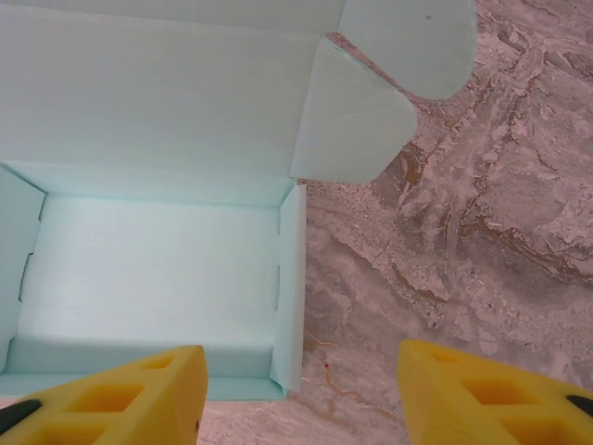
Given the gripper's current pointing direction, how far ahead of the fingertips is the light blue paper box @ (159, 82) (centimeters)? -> ~4.9 centimeters
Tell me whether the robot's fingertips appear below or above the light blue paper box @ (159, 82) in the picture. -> Below
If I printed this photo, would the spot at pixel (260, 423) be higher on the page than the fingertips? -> No
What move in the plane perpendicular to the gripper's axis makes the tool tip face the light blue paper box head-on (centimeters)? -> Left: 4.3 centimeters / up: 6.4 centimeters
